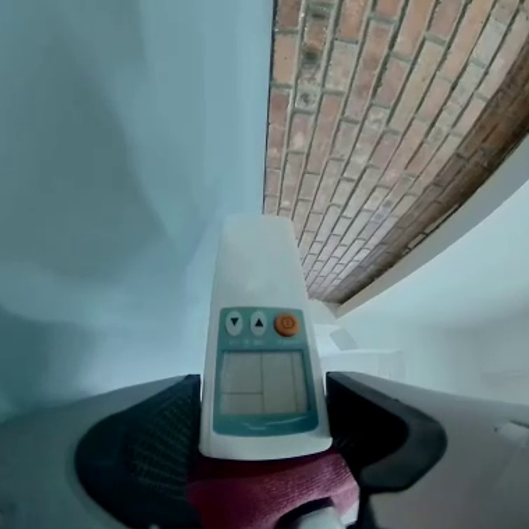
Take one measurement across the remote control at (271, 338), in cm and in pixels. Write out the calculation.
Real size ≈ 5.0 cm
Edges: (208, 338), (315, 338)
Size in pixels = 315 - 208 = 107 px
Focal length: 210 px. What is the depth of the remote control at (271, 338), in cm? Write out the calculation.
Distance from the camera = focal length × real size / size in pixels = 210 × 5.0 / 107 = 9.8 cm
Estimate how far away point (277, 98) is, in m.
0.396
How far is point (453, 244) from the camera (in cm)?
55.2
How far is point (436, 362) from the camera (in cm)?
150.4
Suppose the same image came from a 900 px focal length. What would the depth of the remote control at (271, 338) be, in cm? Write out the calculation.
Distance from the camera = focal length × real size / size in pixels = 900 × 5.0 / 107 = 42.1 cm
